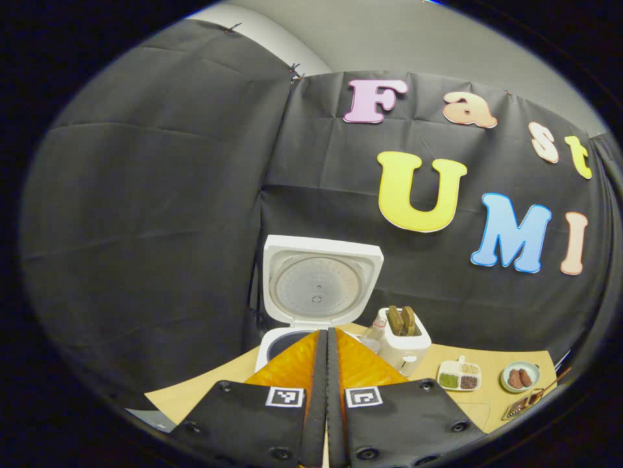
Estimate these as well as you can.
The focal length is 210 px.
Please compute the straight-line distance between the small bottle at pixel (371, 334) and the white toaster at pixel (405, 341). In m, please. 0.10 m
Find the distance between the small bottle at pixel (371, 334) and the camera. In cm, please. 48 cm
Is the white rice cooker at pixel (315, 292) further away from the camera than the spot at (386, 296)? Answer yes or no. no
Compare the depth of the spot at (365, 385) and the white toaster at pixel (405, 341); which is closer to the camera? the spot at (365, 385)
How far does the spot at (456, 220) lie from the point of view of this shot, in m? 0.63 m
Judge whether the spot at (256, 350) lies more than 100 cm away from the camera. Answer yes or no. no
